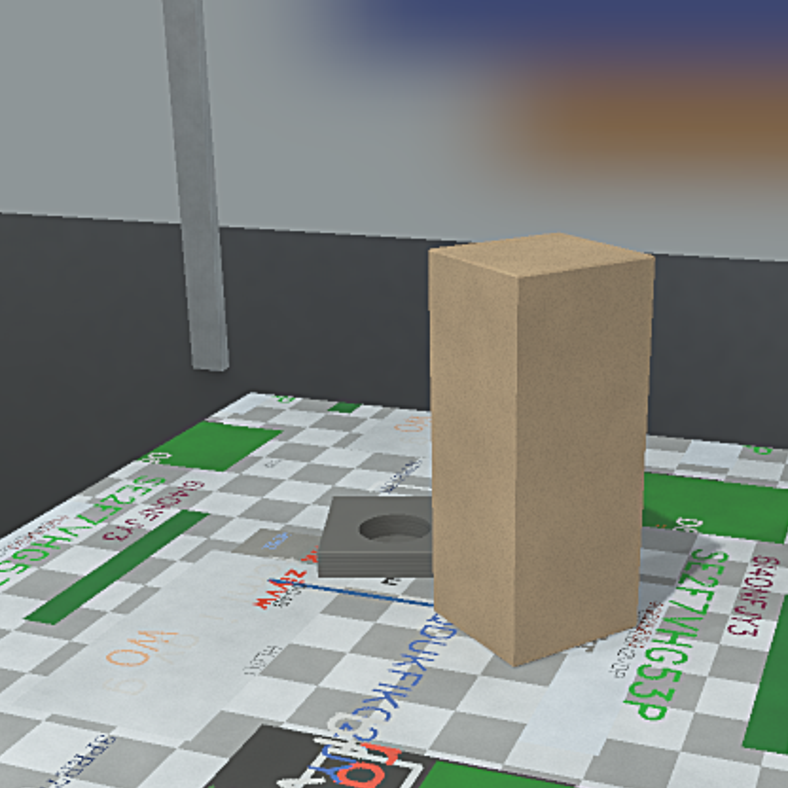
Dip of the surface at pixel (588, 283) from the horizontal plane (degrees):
90°
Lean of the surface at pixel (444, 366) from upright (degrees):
0°
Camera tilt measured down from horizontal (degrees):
17°
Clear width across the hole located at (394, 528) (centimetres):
3 cm
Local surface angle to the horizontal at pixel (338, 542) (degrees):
1°
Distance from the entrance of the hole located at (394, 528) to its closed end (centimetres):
1 cm
